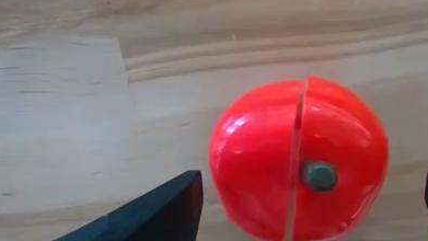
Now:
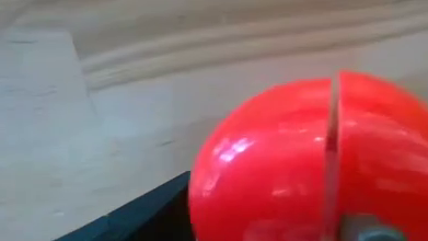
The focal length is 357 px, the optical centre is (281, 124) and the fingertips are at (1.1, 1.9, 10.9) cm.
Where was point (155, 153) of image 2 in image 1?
[177, 131]
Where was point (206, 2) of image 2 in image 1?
[222, 23]
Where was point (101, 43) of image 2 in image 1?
[141, 48]
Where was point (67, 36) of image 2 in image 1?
[116, 42]
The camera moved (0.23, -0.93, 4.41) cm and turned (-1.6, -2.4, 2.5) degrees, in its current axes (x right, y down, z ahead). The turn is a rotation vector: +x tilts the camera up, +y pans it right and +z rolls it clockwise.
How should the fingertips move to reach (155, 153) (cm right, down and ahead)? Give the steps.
Same point in image 1: (177, 131)
Lens distortion: small
Corrected for the turn = (177, 131) rotated by (1.6, 2.4, -2.5) degrees = (193, 125)
Shift in x = 193 - 155 = 38 px
Pixels from centre = 193 - 281 = -88 px
Depth = (focal length * move right - pixels from centre * move ahead) / shift = (357 * 0.23 - (-88) * 4.41) / 38 = (82.11 - (-388.08)) / 38 = 470.19 / 38 = 12.4 cm
Right of the camera = (x - centre x) * depth / focal length = (155 - 281) * 12.4 / 357 = -4.4 cm
Down from the camera = (y - centre y) * depth / focal length = (153 - 124) * 12.4 / 357 = 1.0 cm
Offset = (right, down, depth) - fingertips = (-4.4, 1.0, 12.4) - (1.1, 1.9, 10.9) = (-5.5, -0.9, 1.5) cm
If I closed now, would that point be between the fingertips? no
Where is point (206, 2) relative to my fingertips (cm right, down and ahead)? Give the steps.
Same point in image 1: (222, 23)
Lens distortion: small
Corrected for the turn = (222, 23) rotated by (1.6, 2.4, -2.5) degrees = (232, 15)
Shift in x = 232 - 206 = 26 px
Pixels from centre = 232 - 281 = -49 px
Depth = (focal length * move right - pixels from centre * move ahead) / shift = (357 * 0.23 - (-49) * 4.41) / 26 = (82.11 - (-216.09)) / 26 = 298.2 / 26 = 11.5 cm
Right of the camera = (x - centre x) * depth / focal length = (206 - 281) * 11.5 / 357 = -2.4 cm
Down from the camera = (y - centre y) * depth / focal length = (2 - 124) * 11.5 / 357 = -3.9 cm
Offset = (right, down, depth) - fingertips = (-2.4, -3.9, 11.5) - (1.1, 1.9, 10.9) = (-3.5, -5.8, 0.6) cm
If I closed now, would that point be between the fingertips? no
